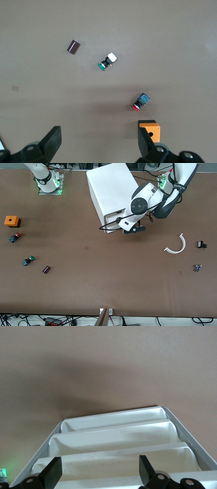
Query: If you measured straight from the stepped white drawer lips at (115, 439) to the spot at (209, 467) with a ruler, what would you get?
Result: 16.0 cm
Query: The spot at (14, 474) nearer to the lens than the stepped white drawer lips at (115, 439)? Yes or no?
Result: no
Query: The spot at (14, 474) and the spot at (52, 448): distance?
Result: 32.4 cm
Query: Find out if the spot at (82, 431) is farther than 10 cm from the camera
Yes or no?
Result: yes
